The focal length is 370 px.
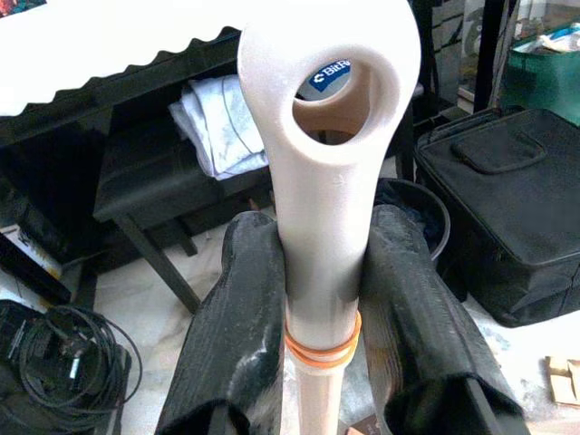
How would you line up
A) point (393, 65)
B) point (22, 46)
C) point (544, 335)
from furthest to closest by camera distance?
point (544, 335), point (22, 46), point (393, 65)

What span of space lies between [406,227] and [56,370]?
82.3 cm

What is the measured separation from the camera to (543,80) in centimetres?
106.9

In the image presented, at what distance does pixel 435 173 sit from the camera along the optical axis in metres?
0.862

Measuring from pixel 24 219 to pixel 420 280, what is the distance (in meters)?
1.220

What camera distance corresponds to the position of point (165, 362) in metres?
0.902

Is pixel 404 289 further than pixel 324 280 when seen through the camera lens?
No

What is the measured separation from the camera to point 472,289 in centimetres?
81.8

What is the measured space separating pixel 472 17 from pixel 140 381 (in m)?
1.540

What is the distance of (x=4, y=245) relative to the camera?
843 mm

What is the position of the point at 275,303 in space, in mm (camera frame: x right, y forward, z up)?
(-3, 65, -16)

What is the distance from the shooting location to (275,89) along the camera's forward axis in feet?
0.199

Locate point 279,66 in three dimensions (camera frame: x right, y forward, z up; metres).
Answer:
(-0.002, 0.059, 0.024)

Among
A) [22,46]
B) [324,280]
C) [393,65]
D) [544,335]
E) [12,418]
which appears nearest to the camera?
[393,65]

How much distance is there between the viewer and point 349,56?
0.060 m

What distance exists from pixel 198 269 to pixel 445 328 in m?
1.096

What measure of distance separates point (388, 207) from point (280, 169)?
1.51 inches

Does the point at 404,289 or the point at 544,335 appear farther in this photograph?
the point at 544,335

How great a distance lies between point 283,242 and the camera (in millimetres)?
85

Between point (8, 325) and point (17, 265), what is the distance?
0.261 metres

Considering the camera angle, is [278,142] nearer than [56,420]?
Yes

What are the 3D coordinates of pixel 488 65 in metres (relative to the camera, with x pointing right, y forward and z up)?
(0.508, 0.957, 0.386)

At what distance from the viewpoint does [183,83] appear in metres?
0.704
